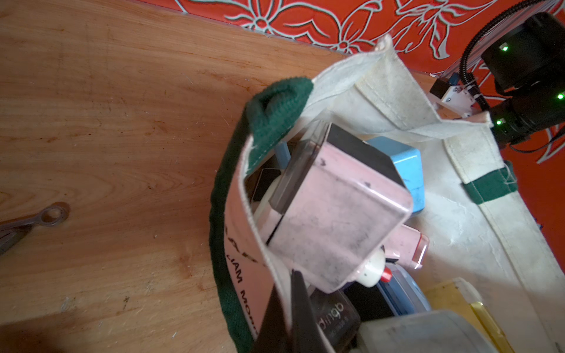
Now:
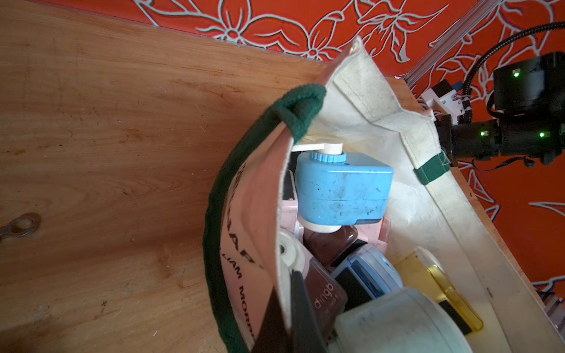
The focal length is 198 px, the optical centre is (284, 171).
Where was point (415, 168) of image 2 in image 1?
[463, 183]
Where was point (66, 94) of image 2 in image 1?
[97, 82]
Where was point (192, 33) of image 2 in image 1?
[220, 21]
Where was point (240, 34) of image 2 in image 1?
[269, 24]
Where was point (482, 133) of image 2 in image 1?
moved
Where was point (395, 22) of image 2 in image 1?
[439, 14]
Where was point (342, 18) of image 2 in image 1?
[379, 8]
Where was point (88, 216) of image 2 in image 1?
[113, 209]
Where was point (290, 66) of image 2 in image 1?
[319, 59]
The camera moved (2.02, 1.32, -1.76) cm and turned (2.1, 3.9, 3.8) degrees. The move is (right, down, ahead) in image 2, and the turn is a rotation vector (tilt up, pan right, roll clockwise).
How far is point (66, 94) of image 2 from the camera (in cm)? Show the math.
In image 1: (97, 82)
Lens distortion: small
With the camera's turn undone = (97, 82) rotated by (-2.1, -3.9, -3.8) degrees = (67, 98)
Disparity in y = 98 − 94 = 4 px, too small to triangulate
Estimated depth ≈ 28.0 cm
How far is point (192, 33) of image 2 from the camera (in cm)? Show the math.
In image 1: (220, 21)
Lens distortion: small, but non-square pixels can throw off triangulation
Estimated depth ≈ 43.4 cm
